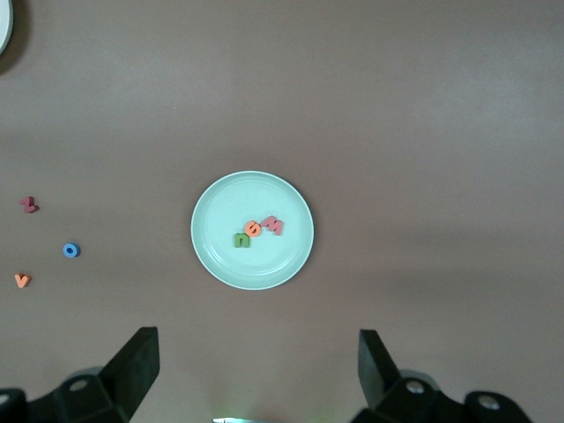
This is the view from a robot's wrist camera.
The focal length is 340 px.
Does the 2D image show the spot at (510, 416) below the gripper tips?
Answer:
Yes.
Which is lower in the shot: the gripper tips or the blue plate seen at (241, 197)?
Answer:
The gripper tips.
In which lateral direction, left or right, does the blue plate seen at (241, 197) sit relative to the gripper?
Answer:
Left.
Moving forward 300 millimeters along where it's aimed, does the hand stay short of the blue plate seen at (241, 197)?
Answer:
Yes.
